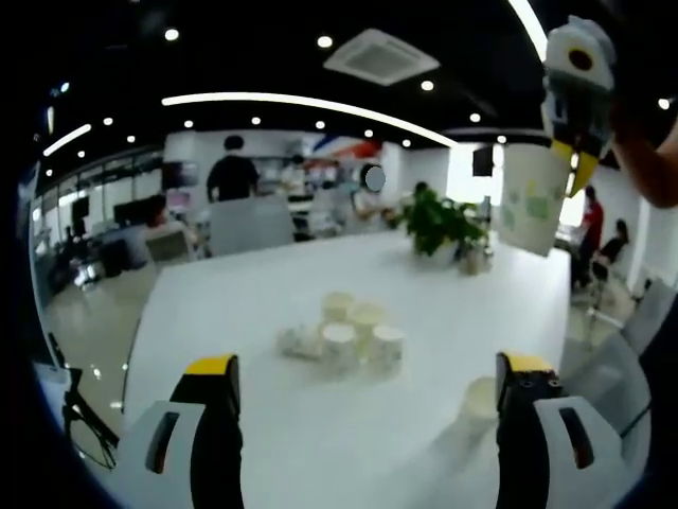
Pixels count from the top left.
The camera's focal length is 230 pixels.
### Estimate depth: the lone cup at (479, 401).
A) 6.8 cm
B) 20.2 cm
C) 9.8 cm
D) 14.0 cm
B

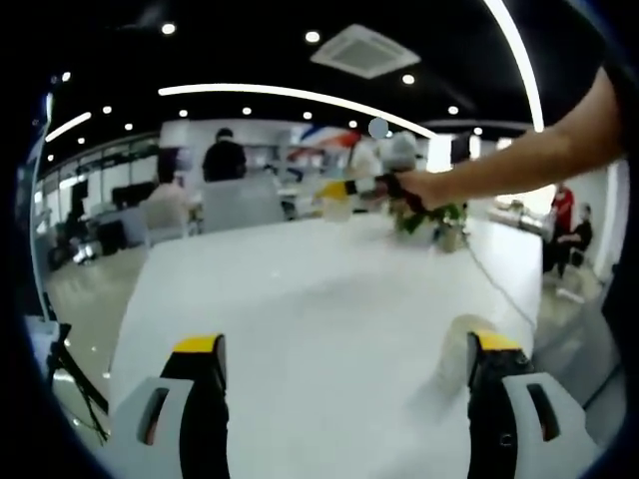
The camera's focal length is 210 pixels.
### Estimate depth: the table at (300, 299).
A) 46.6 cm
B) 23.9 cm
A

